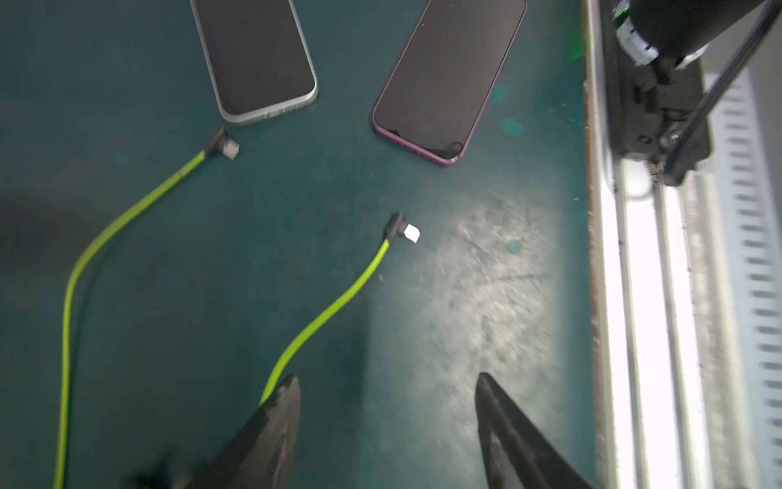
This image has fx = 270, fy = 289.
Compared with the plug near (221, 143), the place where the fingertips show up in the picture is lower.
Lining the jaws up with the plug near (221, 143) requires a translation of 115 mm left and 56 mm up.
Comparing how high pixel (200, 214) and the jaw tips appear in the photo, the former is higher.
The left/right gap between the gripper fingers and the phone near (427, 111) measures 30 mm right.
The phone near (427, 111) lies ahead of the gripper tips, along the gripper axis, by 156 mm.
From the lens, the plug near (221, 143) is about 191 mm away.
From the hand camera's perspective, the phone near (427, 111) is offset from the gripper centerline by 74 mm up.
